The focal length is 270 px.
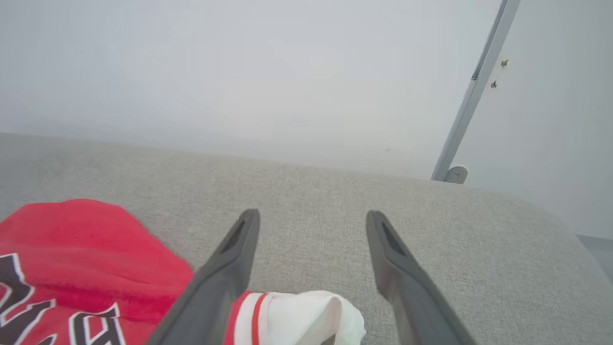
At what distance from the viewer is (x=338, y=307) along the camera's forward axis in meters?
0.147

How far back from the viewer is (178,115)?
548 millimetres

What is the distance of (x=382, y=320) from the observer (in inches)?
8.15

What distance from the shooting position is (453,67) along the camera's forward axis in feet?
1.449

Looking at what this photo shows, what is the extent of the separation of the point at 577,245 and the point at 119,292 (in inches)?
18.19

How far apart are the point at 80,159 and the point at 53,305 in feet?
0.981

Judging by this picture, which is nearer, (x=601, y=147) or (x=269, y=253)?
(x=269, y=253)

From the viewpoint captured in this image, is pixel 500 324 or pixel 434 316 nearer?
pixel 434 316

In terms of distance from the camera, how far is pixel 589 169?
0.537 meters

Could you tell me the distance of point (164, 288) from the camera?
0.179 metres

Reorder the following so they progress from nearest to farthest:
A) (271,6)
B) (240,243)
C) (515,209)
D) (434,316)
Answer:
(434,316) → (240,243) → (515,209) → (271,6)

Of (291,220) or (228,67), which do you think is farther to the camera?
(228,67)

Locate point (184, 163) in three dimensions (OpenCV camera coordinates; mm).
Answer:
(-174, -13, 389)

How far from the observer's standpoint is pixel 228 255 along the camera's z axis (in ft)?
0.268

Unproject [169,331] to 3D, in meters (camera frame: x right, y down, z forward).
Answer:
(-0.030, 0.035, 0.057)

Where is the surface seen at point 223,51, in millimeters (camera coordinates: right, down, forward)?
(-141, -204, 471)

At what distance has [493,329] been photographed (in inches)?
8.08

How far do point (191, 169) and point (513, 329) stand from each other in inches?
15.42

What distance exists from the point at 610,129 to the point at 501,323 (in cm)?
55.0

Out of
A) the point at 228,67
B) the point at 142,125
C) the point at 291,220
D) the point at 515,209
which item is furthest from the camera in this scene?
the point at 142,125

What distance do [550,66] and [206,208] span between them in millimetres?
597

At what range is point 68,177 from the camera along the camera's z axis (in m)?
0.343

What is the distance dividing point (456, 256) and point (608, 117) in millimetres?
508
